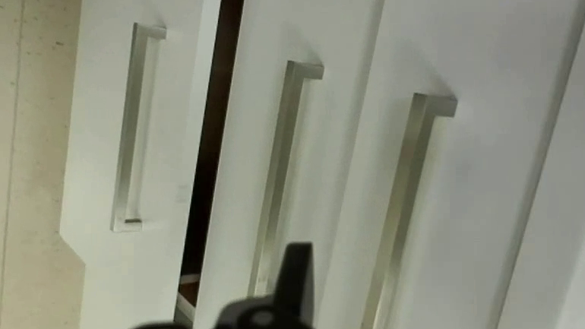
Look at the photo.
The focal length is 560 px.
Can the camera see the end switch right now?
No

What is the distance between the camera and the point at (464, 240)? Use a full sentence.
The point at (464, 240) lies at roughly 356 millimeters from the camera.

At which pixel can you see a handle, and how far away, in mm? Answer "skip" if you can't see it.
(401, 209), 365 millimeters

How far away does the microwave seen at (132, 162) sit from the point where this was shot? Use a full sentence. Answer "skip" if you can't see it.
skip

